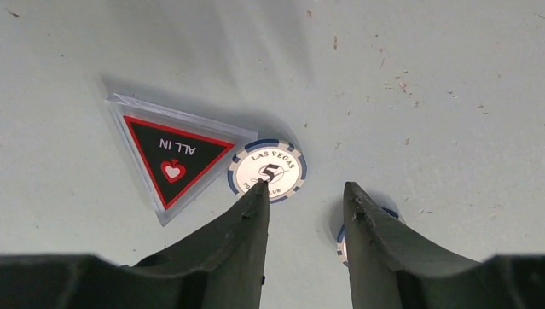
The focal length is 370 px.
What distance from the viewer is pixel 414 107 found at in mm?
176

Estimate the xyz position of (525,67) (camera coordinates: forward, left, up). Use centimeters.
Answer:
(16.4, -12.3, 4.2)

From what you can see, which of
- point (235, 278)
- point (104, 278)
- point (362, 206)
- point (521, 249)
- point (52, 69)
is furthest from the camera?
point (521, 249)

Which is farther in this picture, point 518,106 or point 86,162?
point 86,162

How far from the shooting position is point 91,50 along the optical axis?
17.5 cm

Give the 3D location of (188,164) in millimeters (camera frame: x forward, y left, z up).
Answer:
(186, 41, -5)

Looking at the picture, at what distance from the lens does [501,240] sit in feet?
0.68

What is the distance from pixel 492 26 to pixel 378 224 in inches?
4.84

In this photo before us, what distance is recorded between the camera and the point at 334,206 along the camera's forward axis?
0.20 m

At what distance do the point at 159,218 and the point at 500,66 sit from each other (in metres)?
0.19

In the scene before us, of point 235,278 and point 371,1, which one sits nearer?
point 235,278

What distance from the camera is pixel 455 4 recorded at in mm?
156

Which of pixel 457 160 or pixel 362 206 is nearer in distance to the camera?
pixel 362 206

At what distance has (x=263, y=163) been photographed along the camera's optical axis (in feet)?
0.61

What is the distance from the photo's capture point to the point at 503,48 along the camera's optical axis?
0.16 metres

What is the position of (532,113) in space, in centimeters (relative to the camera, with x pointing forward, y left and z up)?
(17.3, -13.3, 2.1)

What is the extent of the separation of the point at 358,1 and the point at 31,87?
15.8 centimetres

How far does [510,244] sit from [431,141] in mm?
89

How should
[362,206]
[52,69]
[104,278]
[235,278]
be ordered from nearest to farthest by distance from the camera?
1. [104,278]
2. [235,278]
3. [362,206]
4. [52,69]

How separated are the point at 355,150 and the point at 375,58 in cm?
4.8

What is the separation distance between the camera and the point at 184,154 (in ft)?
0.60

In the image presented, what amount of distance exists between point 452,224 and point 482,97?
75mm

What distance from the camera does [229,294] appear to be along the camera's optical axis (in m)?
0.08
